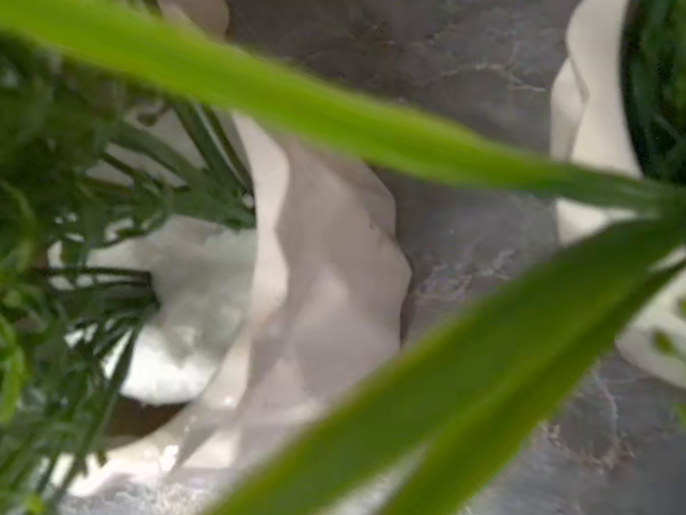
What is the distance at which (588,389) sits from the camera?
0.541 feet

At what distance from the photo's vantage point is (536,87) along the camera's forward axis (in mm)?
178

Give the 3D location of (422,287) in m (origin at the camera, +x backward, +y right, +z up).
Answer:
(-0.181, 0.022, -0.008)

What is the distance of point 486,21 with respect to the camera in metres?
0.184

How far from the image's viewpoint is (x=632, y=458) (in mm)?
160

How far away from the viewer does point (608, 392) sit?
6.44 inches

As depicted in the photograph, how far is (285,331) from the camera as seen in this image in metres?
0.117

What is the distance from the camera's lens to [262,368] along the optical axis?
11.4cm

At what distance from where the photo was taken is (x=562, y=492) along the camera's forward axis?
16.4 centimetres

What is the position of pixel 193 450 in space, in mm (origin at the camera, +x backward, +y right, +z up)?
(-116, -26, -32)

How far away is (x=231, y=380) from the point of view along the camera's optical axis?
0.109 metres
